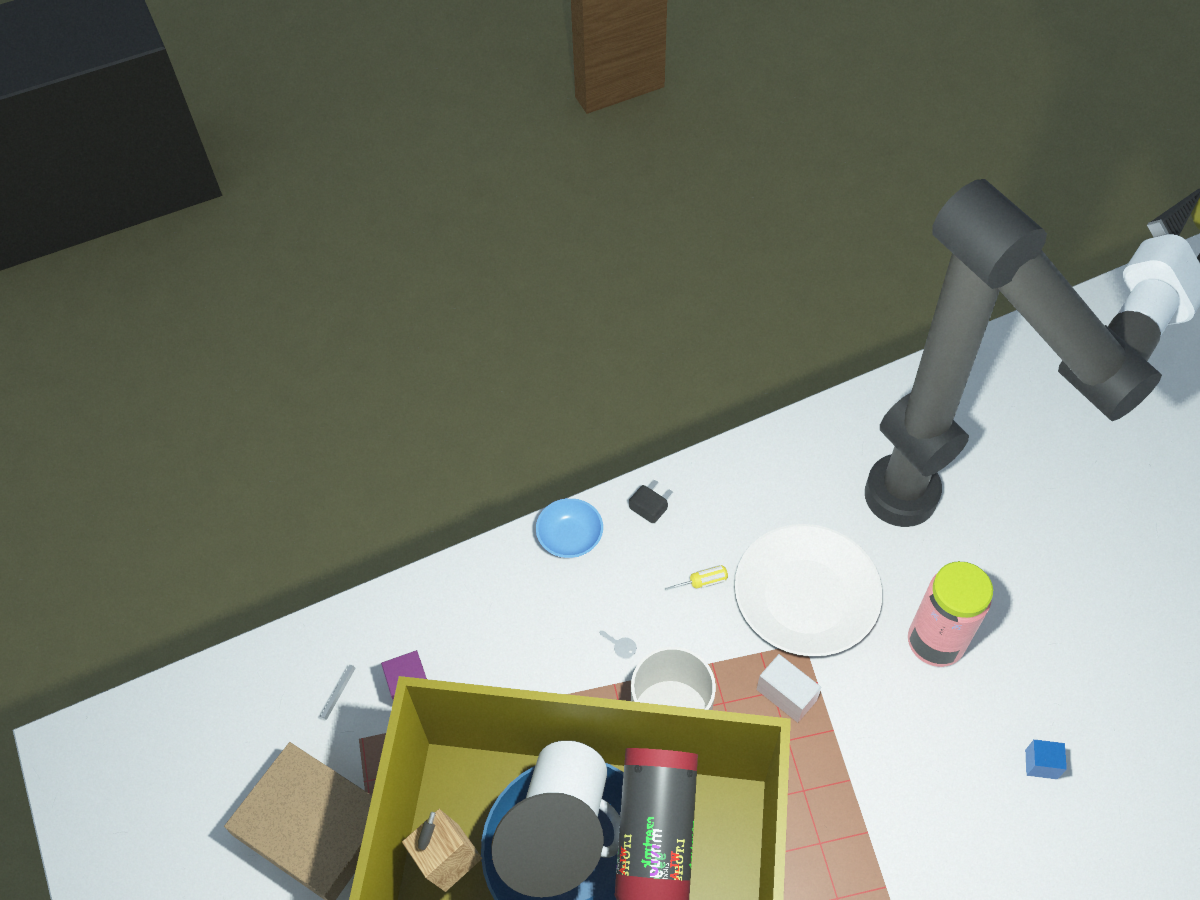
Give the depth of the charger at x=649, y=502 relative to the camera.
Its depth is about 1.48 m.

will need to grip the plate at x=808, y=590, how wide is it
I'd put it at 0.17 m.

